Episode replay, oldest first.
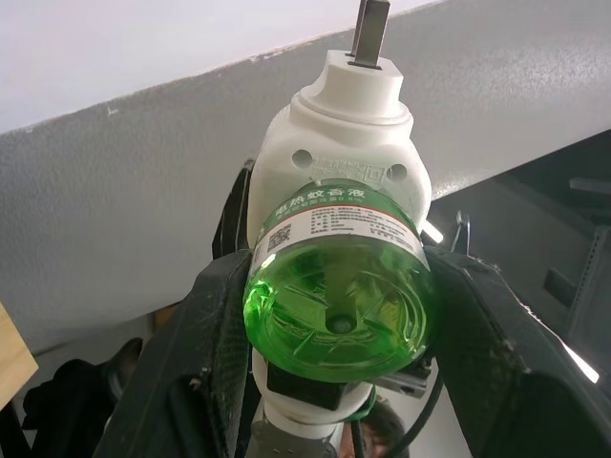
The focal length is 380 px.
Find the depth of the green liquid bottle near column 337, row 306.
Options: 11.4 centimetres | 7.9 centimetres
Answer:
7.9 centimetres
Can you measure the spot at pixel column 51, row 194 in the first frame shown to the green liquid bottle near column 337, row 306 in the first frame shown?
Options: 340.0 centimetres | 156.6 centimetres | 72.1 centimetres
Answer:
72.1 centimetres
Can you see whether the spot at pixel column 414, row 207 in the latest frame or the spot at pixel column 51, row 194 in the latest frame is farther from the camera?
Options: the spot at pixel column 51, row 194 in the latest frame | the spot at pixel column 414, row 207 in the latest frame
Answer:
the spot at pixel column 51, row 194 in the latest frame
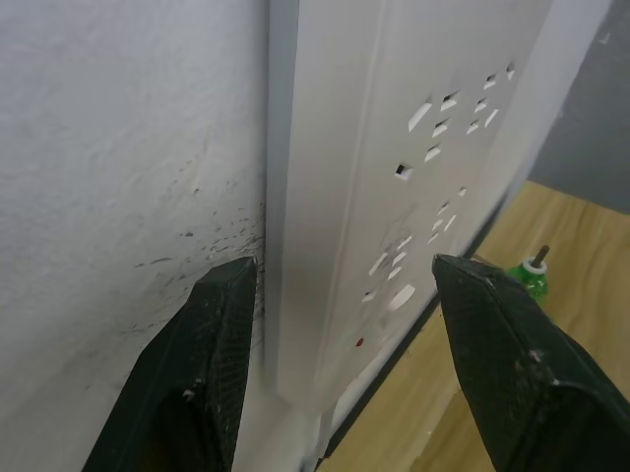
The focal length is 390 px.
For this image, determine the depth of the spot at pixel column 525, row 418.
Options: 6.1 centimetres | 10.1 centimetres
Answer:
6.1 centimetres
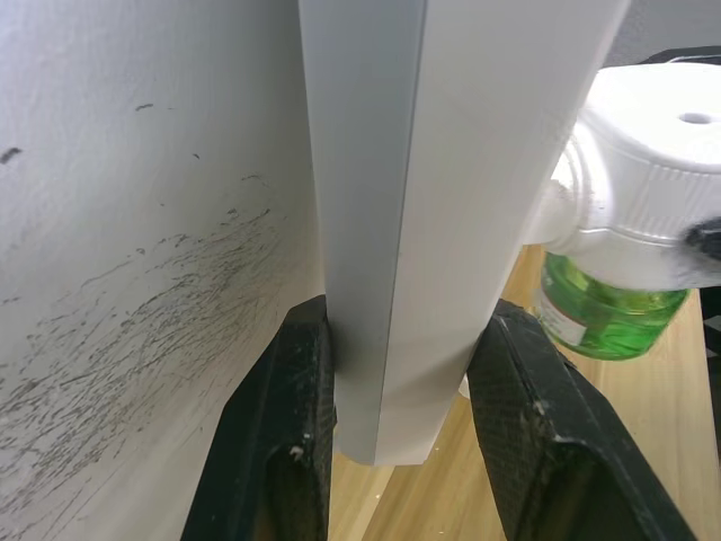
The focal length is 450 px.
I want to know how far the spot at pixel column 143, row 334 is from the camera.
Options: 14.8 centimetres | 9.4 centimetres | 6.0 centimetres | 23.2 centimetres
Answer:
9.4 centimetres
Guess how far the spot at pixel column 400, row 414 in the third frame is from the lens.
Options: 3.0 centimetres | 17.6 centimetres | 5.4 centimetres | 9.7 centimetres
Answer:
9.7 centimetres
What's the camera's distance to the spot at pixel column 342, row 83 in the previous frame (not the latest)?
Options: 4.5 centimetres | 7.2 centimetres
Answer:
7.2 centimetres
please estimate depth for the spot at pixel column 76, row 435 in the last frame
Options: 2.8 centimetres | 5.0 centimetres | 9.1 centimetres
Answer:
9.1 centimetres
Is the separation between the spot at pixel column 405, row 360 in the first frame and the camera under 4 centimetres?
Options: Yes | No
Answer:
No
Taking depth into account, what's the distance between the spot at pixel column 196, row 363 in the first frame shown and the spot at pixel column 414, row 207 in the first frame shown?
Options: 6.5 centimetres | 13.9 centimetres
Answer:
6.5 centimetres
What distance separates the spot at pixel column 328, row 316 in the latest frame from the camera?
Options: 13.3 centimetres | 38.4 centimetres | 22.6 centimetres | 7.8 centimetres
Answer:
7.8 centimetres
